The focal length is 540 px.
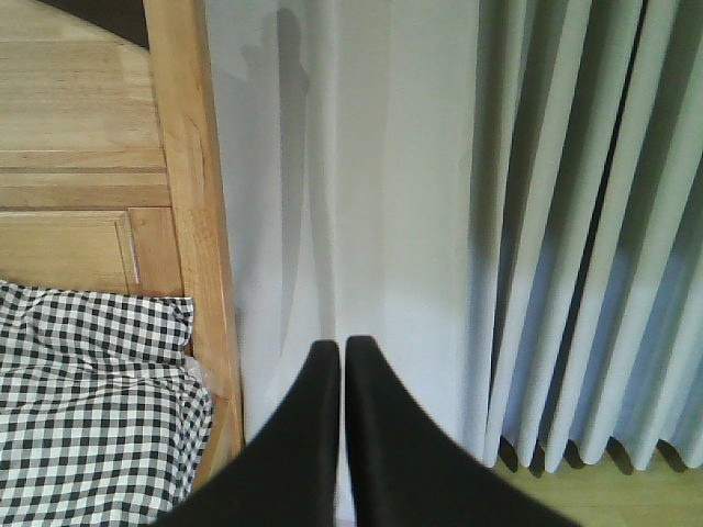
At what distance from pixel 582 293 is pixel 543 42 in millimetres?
481

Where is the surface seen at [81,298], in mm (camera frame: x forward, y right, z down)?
(823, -385, 86)

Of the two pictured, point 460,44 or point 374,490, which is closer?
point 374,490

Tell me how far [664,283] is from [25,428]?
45.10 inches

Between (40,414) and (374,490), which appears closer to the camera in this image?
(374,490)

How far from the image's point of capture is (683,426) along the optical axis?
49.95 inches

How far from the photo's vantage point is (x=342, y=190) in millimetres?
845

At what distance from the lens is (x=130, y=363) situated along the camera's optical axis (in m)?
0.790

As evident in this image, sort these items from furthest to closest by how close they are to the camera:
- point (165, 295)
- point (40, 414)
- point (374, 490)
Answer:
1. point (165, 295)
2. point (40, 414)
3. point (374, 490)

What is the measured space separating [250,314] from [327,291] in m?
0.153

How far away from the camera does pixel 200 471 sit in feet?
2.494

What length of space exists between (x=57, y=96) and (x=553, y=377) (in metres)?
1.070

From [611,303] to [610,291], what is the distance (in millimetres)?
28

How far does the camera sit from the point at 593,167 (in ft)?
3.163

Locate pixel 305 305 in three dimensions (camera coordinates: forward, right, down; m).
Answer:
(0.949, -0.058, 0.114)

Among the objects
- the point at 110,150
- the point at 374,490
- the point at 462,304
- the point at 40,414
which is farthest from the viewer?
the point at 462,304

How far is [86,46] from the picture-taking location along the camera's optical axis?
2.317 feet

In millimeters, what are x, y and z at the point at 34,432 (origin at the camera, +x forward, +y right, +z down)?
(648, -358, 226)

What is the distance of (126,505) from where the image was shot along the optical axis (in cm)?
59.4

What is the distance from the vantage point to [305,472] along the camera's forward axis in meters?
0.070

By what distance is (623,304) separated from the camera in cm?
110.8

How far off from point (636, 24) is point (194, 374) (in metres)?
0.880

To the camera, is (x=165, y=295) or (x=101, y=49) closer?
(x=101, y=49)
